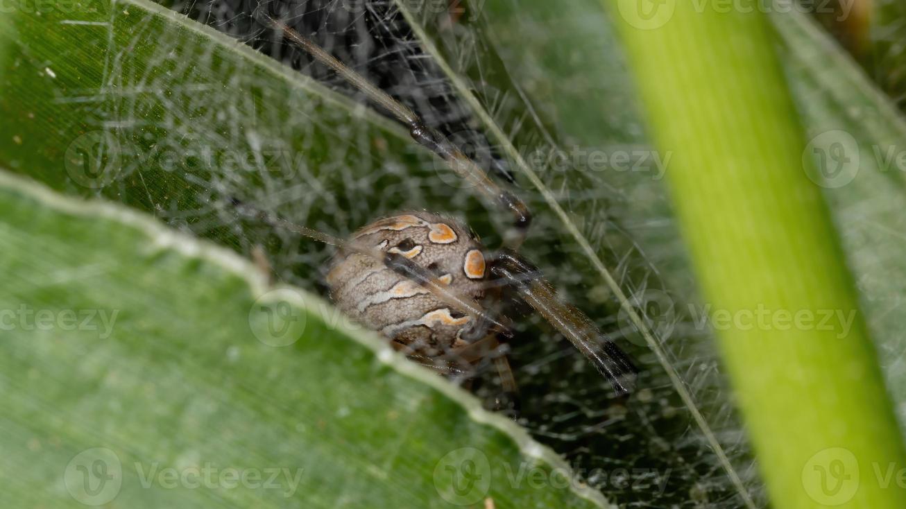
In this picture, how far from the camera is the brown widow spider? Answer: Its depth is about 6.4cm.
